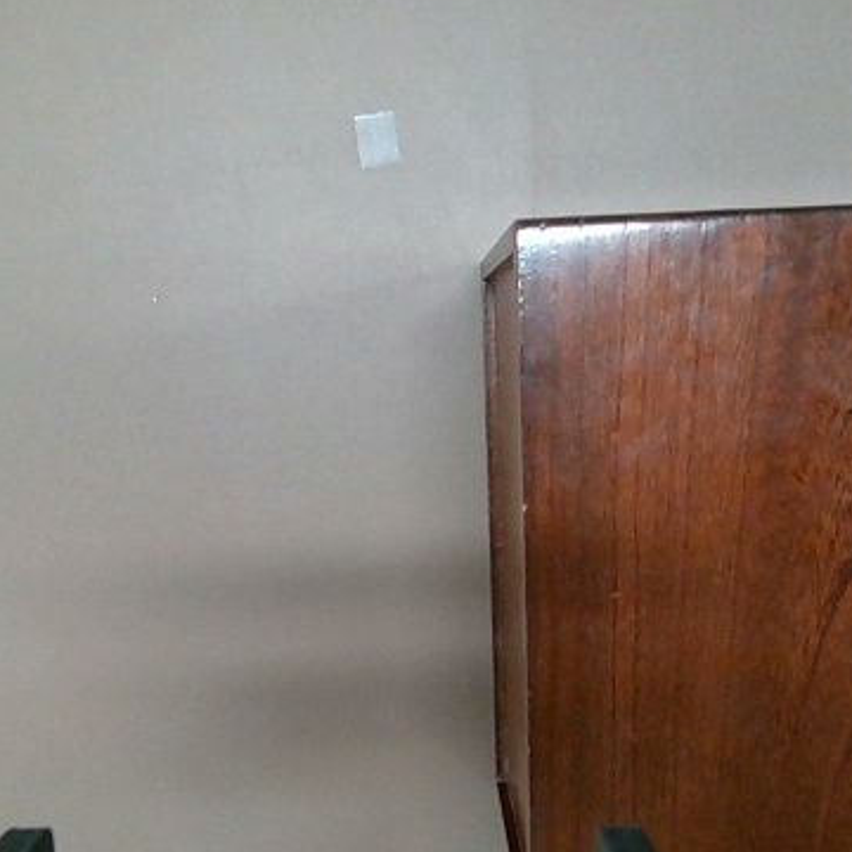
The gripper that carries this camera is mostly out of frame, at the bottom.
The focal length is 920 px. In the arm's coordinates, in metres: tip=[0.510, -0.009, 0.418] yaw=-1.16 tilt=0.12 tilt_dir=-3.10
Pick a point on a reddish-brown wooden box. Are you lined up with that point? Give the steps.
Reddish-brown wooden box: pixel (810, 450)
Spot straight below the gripper: (395, 469)
Error right in the picture: about 0.172 m
Error up in the picture: about 0.039 m
Picture right, in the arm's axes = (cos(yaw), sin(yaw)) = (cos(-1.16), sin(-1.16)) = (0.399, -0.917)
Picture up, in the arm's axes = (-sin(yaw), cos(yaw)) = (0.917, 0.399)
Move = error right * picture right + error up * picture up = 0.172 * (0.399, -0.917) + 0.039 * (0.917, 0.399) = (0.104, -0.142) m
New position = tip + move = (0.510, -0.009) + (0.104, -0.142) = (0.614, -0.151) m
Length of the move = sqrt(0.104^2 + (-0.142)^2) = 0.176 m
Lined up (within 0.02 m)? 0.176 >= 0.02, so no
